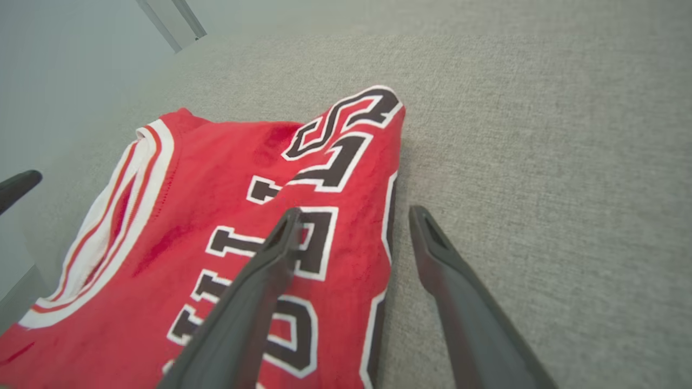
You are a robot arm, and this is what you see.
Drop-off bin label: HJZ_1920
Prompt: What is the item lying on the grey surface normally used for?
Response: Wearing as clothing

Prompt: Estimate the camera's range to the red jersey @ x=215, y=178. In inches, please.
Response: about 5.9 in

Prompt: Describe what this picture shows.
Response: A red jersey with black and white lettering lies crumpled on a grey fabric-like surface, with dark gripper fingers in the foreground.

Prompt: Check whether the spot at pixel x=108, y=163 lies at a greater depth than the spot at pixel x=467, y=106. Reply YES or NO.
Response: YES

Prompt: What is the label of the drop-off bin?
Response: HJZ_1920

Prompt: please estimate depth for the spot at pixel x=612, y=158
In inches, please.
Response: about 4.3 in

